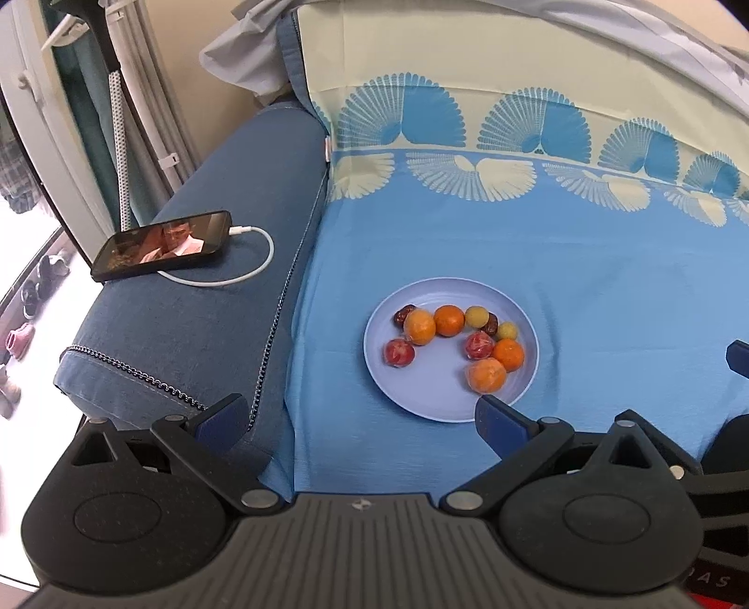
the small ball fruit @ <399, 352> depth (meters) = 0.37
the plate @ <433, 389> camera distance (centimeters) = 36
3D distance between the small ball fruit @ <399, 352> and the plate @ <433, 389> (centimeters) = 6
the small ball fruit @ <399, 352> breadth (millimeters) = 35
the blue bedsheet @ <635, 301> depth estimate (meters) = 0.40
